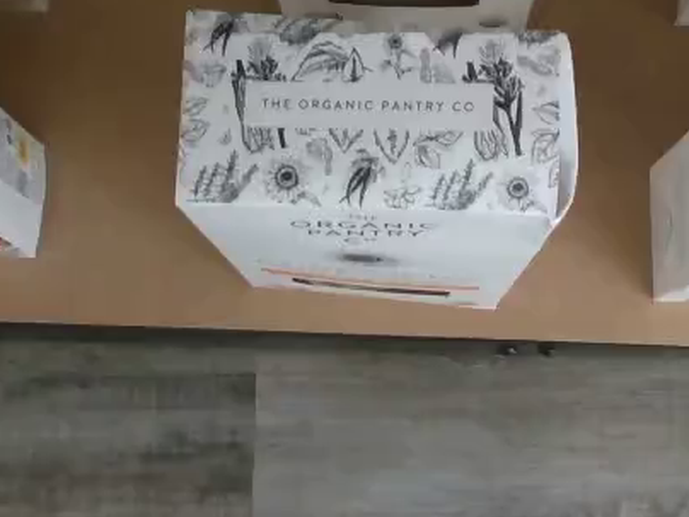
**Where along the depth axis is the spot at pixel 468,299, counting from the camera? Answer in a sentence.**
The spot at pixel 468,299 lies at roughly 467 millimeters from the camera.

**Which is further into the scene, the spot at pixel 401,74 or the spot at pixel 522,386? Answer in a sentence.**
Comparing how far the spot at pixel 401,74 and the spot at pixel 522,386 are from the camera, the farther is the spot at pixel 522,386.

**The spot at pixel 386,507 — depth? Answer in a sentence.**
The picture puts the spot at pixel 386,507 at a depth of 547 millimeters.

